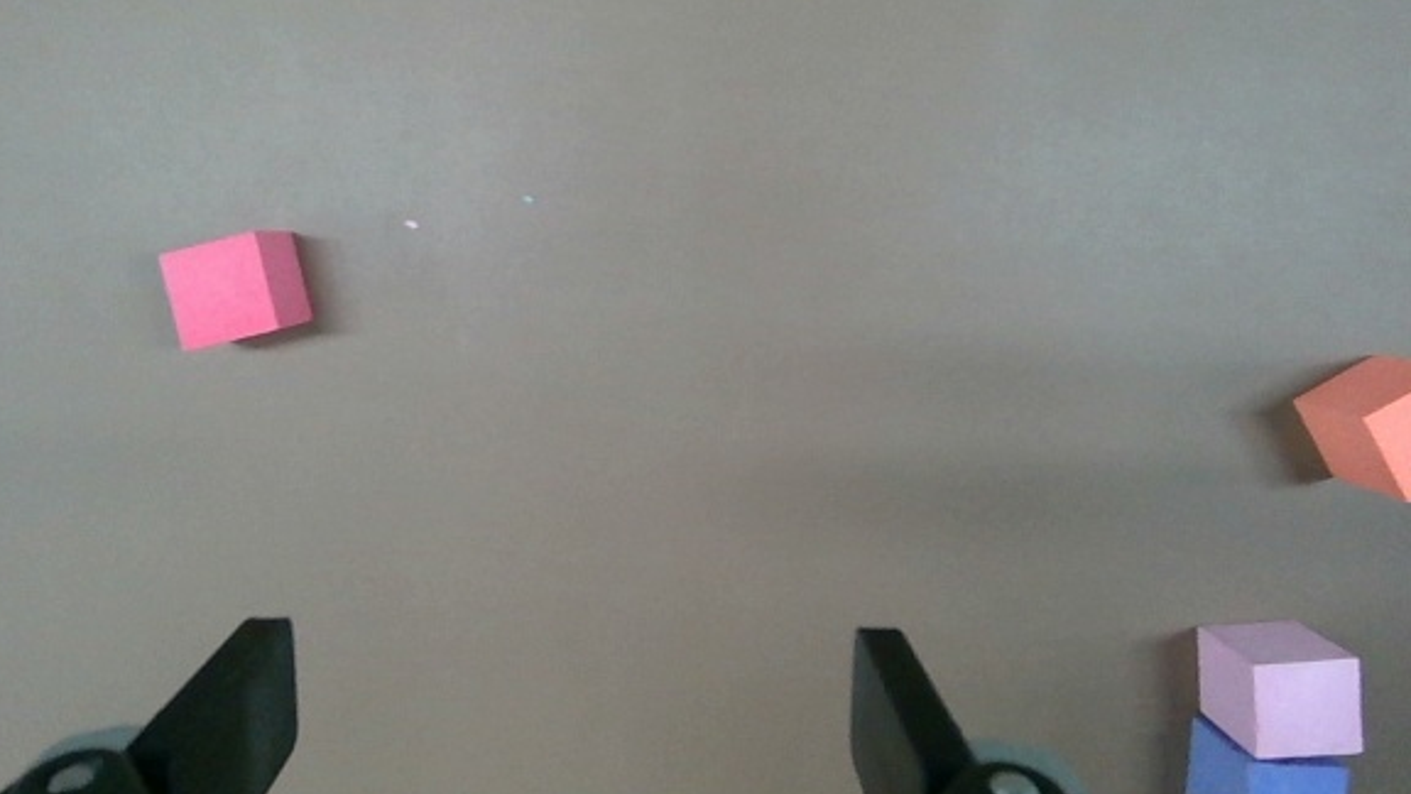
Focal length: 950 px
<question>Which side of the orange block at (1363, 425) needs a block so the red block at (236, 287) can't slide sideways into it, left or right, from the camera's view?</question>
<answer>left</answer>
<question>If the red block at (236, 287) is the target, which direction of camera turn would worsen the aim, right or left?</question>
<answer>right</answer>
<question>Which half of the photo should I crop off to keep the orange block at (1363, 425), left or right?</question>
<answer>left</answer>
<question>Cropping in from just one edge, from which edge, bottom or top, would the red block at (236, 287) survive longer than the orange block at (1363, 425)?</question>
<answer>bottom</answer>
